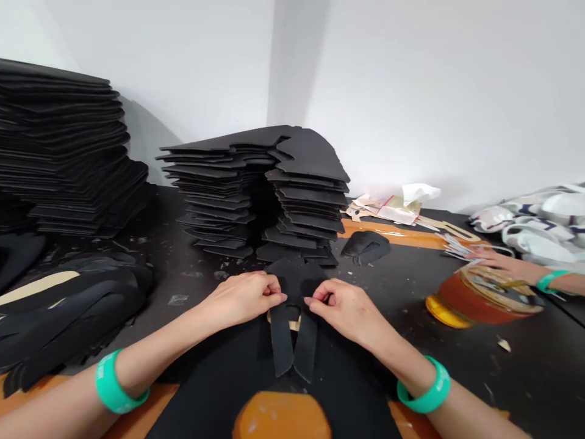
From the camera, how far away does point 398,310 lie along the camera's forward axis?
1.055 ft

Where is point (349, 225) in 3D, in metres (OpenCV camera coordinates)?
(0.161, 0.023, 0.542)

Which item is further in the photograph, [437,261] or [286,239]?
[437,261]

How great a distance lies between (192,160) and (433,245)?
1.968ft

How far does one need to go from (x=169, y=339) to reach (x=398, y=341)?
0.782 feet

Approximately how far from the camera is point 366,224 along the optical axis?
21.91 inches

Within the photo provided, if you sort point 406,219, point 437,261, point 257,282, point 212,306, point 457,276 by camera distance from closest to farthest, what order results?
1. point 212,306
2. point 257,282
3. point 457,276
4. point 437,261
5. point 406,219

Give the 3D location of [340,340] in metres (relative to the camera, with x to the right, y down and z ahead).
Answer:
(0.067, 0.222, 0.261)

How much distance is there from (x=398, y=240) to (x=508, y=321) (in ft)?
0.952

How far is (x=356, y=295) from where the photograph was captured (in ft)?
0.818

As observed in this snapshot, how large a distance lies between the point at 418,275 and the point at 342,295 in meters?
0.246

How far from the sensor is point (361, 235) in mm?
509

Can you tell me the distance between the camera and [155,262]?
346 millimetres

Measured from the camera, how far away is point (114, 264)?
0.964 ft

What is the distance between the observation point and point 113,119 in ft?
1.329

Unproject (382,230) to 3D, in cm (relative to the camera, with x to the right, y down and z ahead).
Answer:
(25.5, 4.1, 54.4)

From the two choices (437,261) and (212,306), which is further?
(437,261)

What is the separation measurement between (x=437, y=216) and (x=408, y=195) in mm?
240

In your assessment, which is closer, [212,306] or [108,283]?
[212,306]

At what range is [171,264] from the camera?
0.347m

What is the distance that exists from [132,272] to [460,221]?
3.039 ft

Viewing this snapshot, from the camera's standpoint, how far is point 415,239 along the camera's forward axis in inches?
20.64

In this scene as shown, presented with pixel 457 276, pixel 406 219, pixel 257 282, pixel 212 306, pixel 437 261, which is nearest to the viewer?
pixel 212 306
